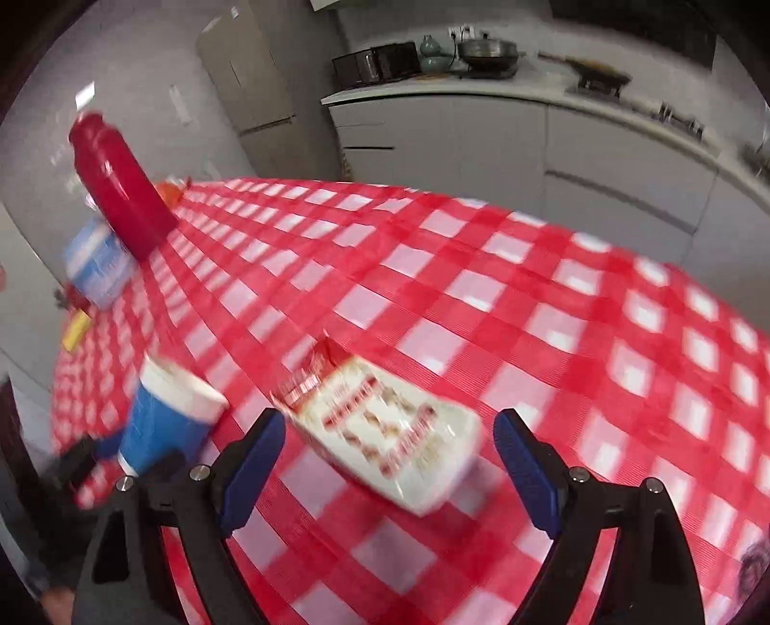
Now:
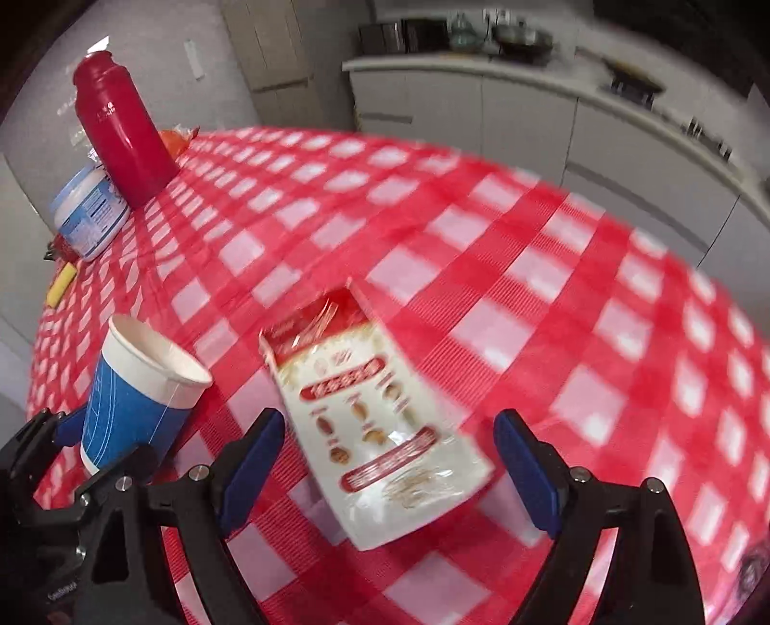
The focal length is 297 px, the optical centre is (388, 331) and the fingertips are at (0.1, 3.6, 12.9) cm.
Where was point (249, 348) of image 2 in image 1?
[249, 374]
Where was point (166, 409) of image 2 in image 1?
[192, 423]
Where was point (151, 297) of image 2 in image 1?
[166, 339]
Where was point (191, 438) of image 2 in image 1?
[209, 446]
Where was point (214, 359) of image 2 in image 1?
[224, 384]
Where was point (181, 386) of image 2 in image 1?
[202, 404]
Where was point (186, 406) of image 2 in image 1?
[206, 420]
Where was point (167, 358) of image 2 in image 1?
[189, 383]
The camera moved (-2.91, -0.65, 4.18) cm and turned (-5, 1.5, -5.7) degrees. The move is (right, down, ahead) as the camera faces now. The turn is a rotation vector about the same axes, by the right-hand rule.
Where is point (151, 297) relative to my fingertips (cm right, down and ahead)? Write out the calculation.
In image 1: (166, 339)
Lens distortion: too large to triangulate
Depth ≈ 19.5 cm
Right of the camera ≈ -20.6 cm
Down from the camera ≈ -3.0 cm
Offset = (right, down, depth) - fingertips = (-20.6, -3.0, 19.5) - (0.1, 3.6, 12.9) = (-20.7, -6.6, 6.6) cm
Between the fingers? no
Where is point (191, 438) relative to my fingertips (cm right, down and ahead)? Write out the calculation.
In image 1: (209, 446)
Lens distortion: large, but it mostly cancels out here
With the camera's turn undone = (209, 446) rotated by (5, -1.5, 5.7) degrees = (194, 400)
Shift in y = 400 - 438 = -38 px
Pixels from centre = 400 - 331 = 69 px
Depth = (focal length × move down - pixels from centre × move ahead) / shift = (297 × (-0.65) - 69 × 4.18) / (-38) = (-193.05 - 288.42) / (-38) = -481.47 / (-38) = 12.7 cm
Right of the camera ≈ -10.6 cm
Down from the camera ≈ 5.8 cm
Offset = (right, down, depth) - fingertips = (-10.6, 5.8, 12.7) - (0.1, 3.6, 12.9) = (-10.7, 2.2, -0.2) cm
Between the fingers? no
